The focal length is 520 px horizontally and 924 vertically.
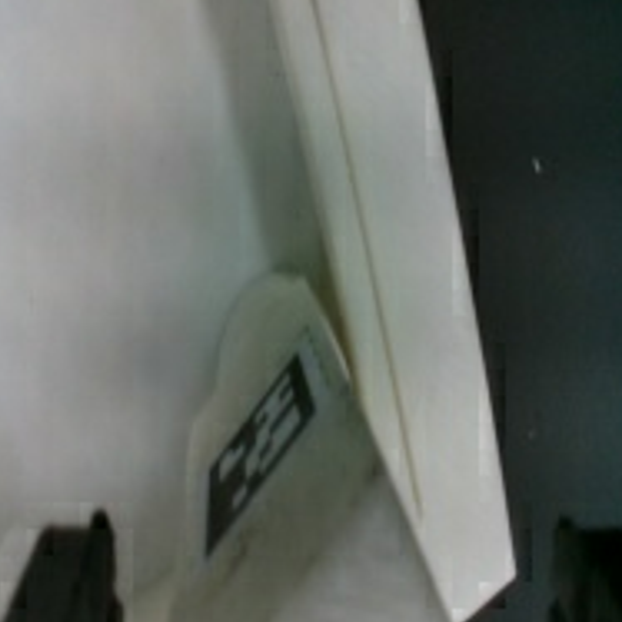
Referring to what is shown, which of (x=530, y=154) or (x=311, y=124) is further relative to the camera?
(x=530, y=154)

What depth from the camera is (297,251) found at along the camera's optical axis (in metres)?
0.14

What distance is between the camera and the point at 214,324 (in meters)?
0.14

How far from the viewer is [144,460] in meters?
0.15

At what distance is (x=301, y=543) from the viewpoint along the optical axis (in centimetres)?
6.4

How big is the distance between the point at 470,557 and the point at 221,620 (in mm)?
87

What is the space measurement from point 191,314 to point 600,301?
0.400 feet

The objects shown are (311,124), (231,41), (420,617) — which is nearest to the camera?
(420,617)

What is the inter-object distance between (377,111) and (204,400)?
2.64 inches

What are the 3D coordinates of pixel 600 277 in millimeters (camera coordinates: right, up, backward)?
(87, 6, -161)

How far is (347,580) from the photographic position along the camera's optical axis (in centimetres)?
5.9

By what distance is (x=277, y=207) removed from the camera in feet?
0.47

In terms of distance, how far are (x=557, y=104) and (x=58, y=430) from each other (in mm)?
148

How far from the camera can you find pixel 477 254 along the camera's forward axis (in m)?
0.15

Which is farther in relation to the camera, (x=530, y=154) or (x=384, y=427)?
(x=530, y=154)

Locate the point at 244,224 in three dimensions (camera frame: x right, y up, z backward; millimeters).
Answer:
(-18, 13, -142)

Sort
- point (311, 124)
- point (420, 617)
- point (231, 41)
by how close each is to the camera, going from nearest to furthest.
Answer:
point (420, 617)
point (311, 124)
point (231, 41)

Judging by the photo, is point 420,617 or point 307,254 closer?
point 420,617

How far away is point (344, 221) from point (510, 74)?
0.06 meters

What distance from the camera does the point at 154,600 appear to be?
0.476ft

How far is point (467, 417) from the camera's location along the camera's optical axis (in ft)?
0.42

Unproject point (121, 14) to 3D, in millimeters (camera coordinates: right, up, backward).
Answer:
(-48, 42, -130)

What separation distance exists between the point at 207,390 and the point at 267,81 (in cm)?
5.1
